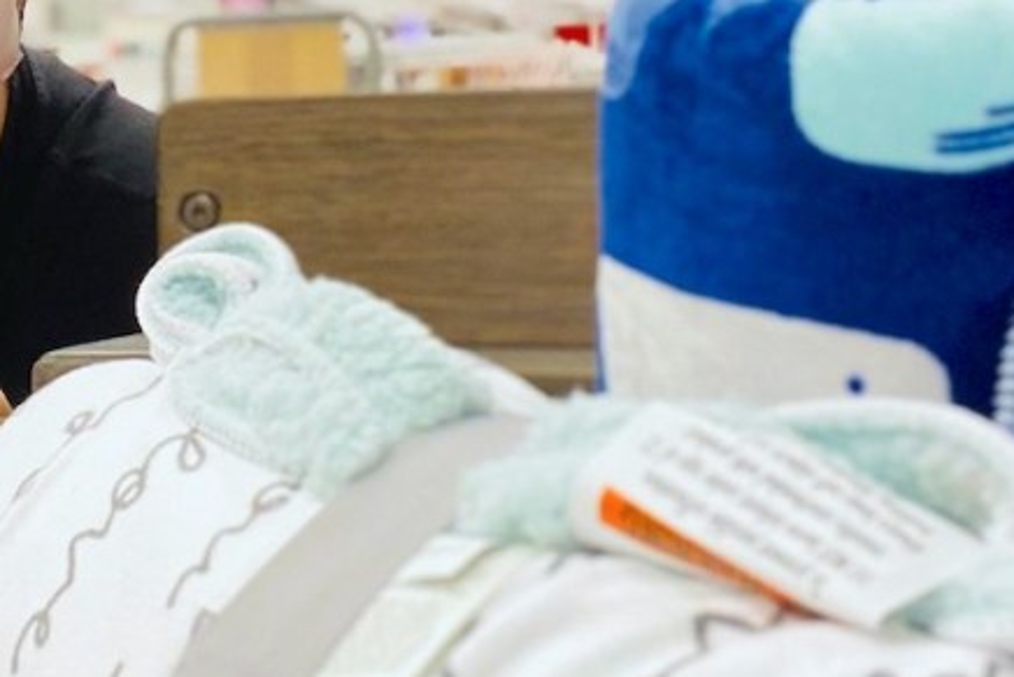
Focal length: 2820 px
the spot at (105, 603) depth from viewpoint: 775mm
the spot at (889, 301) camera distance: 739mm
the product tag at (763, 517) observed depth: 689mm
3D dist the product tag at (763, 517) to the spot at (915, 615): 42mm
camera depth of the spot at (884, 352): 743mm
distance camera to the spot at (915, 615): 679mm
